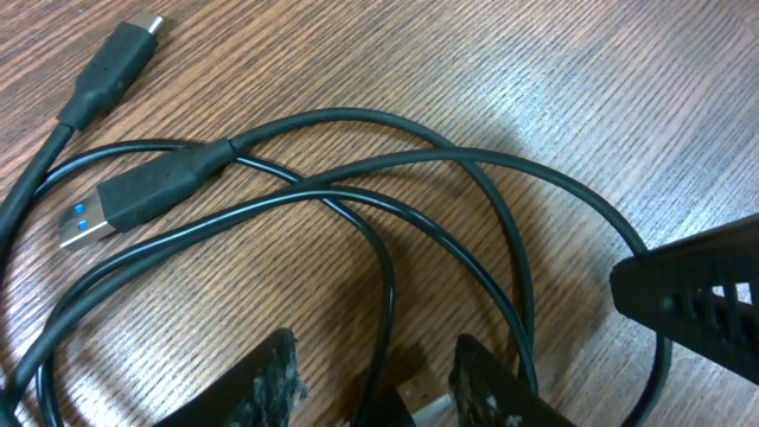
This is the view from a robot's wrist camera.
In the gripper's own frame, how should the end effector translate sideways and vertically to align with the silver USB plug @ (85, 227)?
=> left: 3.1 in; up: 1.0 in
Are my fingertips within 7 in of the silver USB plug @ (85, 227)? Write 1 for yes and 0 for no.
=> 1
